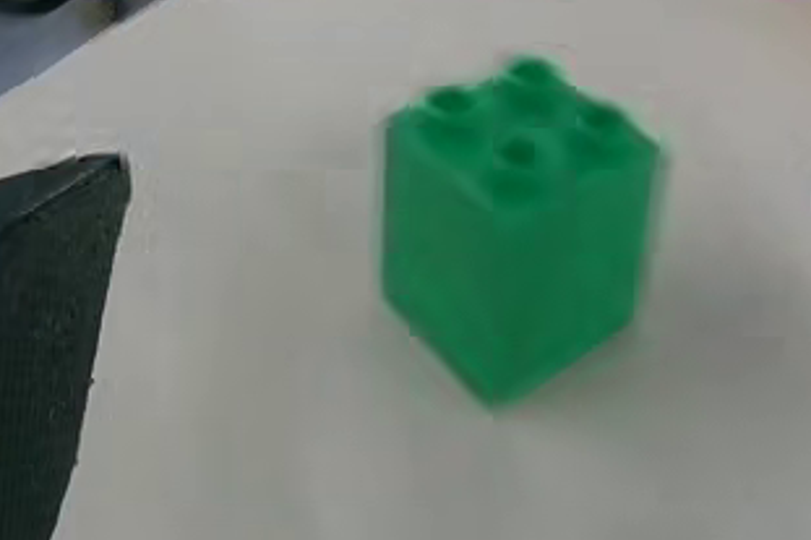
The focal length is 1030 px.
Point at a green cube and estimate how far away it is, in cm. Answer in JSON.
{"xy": [520, 220], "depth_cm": 14.7}
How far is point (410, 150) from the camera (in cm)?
16.5
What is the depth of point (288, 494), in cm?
14.9
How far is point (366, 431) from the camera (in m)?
0.160
